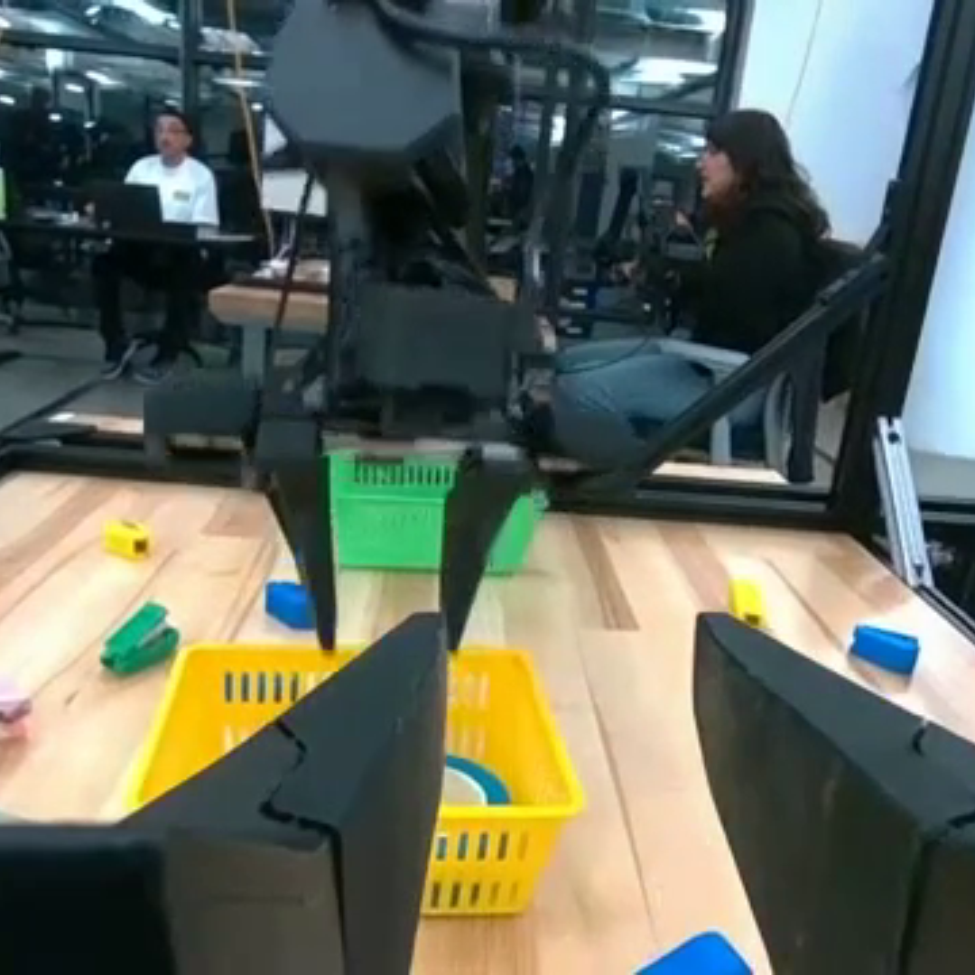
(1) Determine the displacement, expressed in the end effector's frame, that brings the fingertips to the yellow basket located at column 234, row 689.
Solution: 12.4 centimeters left, 15.2 centimeters down, 23.0 centimeters forward
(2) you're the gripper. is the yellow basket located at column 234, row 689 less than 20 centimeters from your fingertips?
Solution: no
